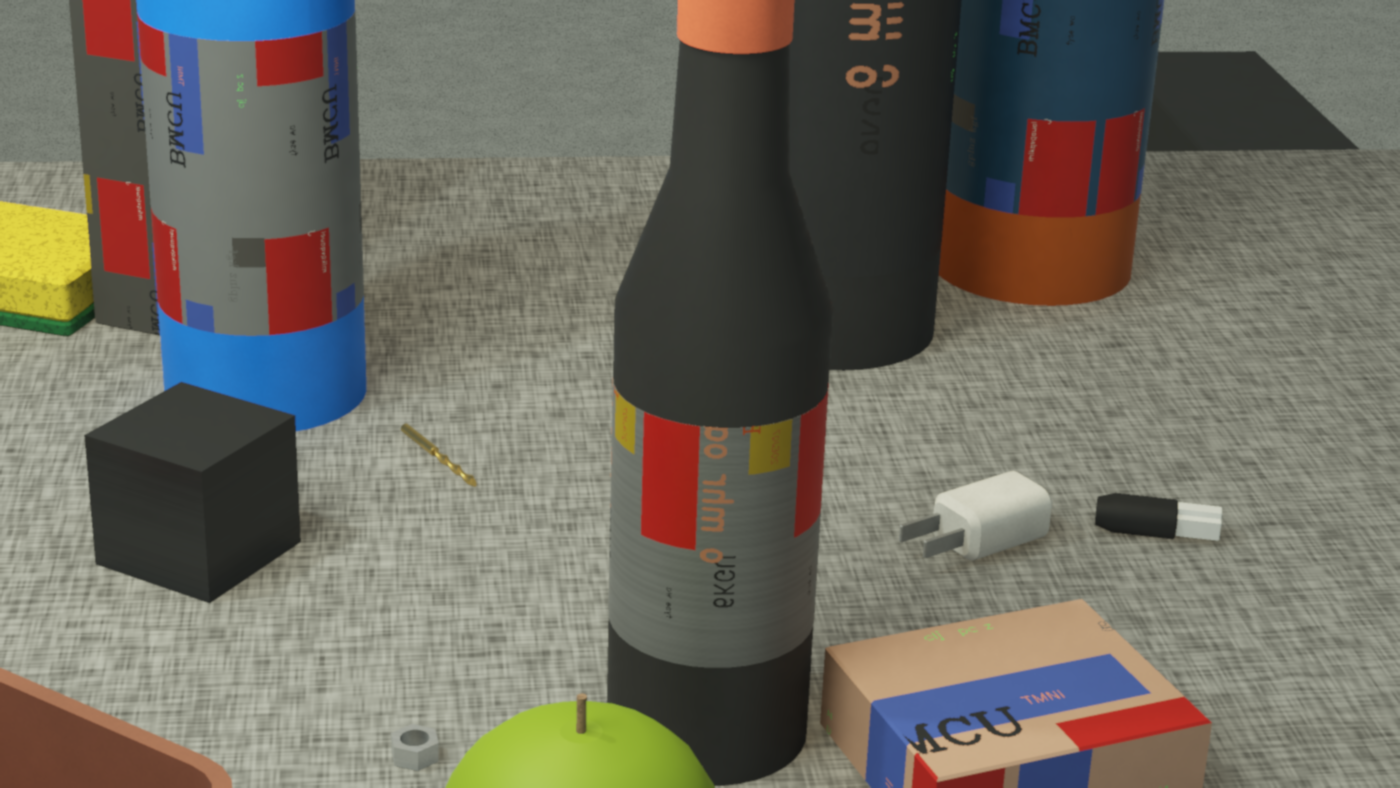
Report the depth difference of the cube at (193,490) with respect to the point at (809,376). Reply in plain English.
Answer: The camera's distance to the cube at (193,490) is greater than its distance to the point at (809,376) by 110 millimeters.
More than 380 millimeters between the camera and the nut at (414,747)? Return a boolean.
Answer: true
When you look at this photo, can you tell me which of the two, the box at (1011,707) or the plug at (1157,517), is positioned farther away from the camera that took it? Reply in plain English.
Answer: Of the box at (1011,707) and the plug at (1157,517), the more remote from the camera is the plug.
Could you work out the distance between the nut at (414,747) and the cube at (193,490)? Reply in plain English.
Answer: The nut at (414,747) and the cube at (193,490) are 124 millimeters apart.
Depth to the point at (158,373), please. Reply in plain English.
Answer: In camera coordinates, the point at (158,373) has a depth of 924 millimeters.
